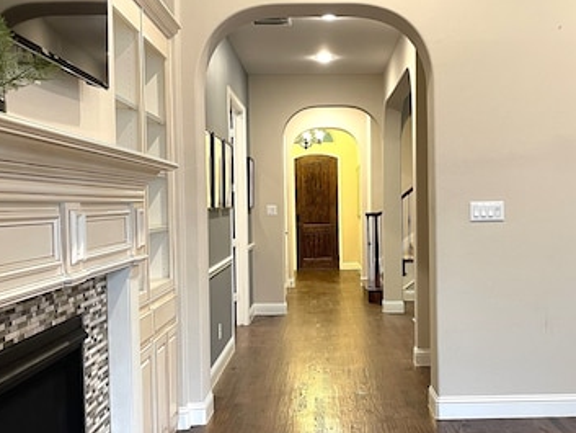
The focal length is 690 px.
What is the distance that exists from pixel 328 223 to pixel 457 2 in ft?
33.3

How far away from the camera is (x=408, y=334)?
21.4ft

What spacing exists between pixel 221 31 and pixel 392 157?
4493mm

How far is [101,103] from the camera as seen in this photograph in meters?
2.45

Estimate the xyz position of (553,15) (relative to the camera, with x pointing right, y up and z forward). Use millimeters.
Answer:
(1484, 1118, 3799)

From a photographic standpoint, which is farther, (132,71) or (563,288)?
(563,288)

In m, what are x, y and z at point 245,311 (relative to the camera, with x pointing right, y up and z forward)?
(-0.45, -1.03, 7.56)

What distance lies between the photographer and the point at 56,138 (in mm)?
1517

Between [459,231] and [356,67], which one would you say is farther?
[356,67]

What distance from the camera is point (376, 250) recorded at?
29.8 feet

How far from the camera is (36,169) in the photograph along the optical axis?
158cm

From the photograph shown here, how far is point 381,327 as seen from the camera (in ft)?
22.8

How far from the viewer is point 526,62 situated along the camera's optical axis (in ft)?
12.5

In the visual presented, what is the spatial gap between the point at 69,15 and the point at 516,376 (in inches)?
118

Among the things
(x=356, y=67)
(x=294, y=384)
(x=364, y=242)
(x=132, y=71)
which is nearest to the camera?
(x=132, y=71)

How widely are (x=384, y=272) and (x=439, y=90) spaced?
461 centimetres

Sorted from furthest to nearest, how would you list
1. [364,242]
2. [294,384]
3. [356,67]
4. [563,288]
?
1. [364,242]
2. [356,67]
3. [294,384]
4. [563,288]

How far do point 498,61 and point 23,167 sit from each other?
2.97 m

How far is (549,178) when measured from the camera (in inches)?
149

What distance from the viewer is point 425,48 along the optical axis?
387 cm

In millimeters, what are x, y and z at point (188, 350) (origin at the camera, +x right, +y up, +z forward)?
(-550, -749, 3903)

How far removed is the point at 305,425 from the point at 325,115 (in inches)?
270

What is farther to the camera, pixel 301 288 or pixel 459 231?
pixel 301 288
